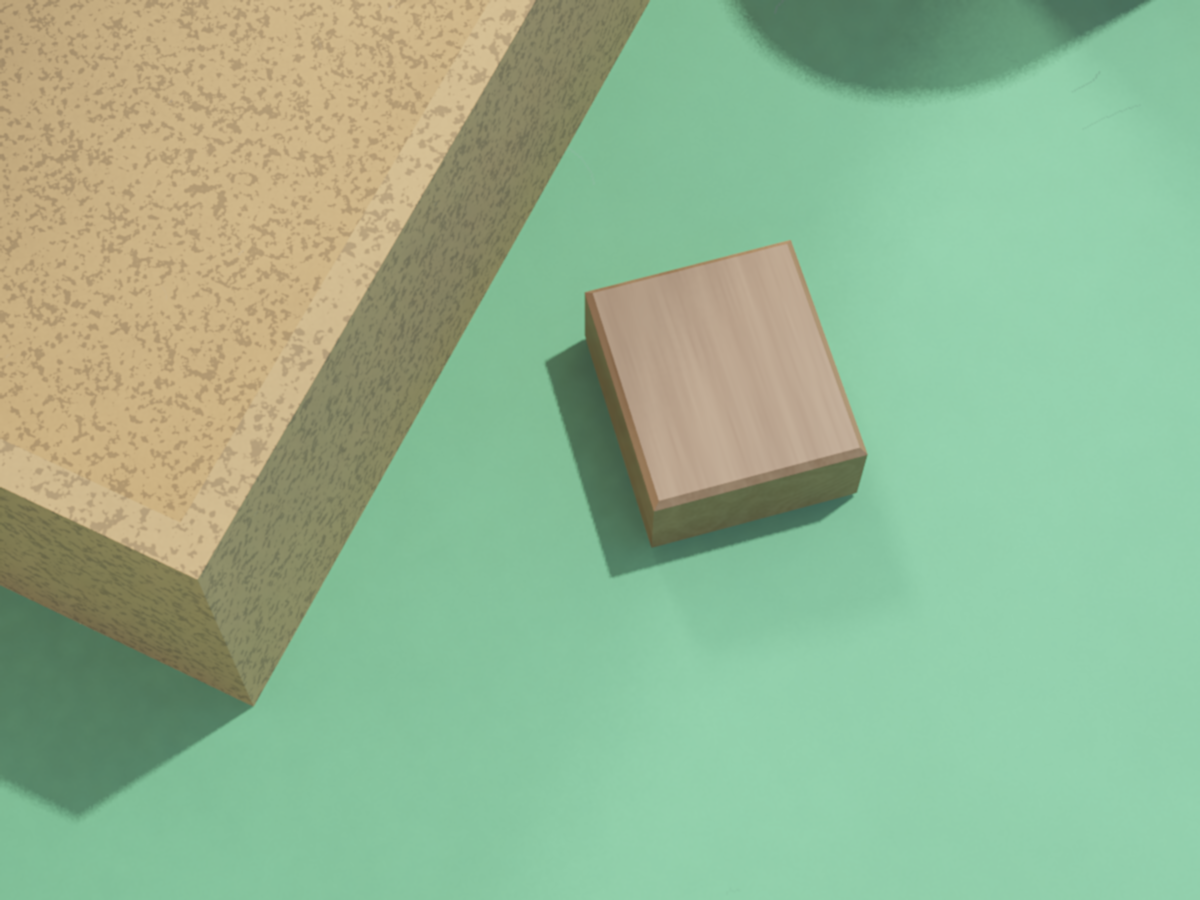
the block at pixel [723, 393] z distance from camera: 47.7 centimetres.
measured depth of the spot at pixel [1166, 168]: 52.5 centimetres.
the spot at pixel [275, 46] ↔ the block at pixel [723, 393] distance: 13.7 centimetres.
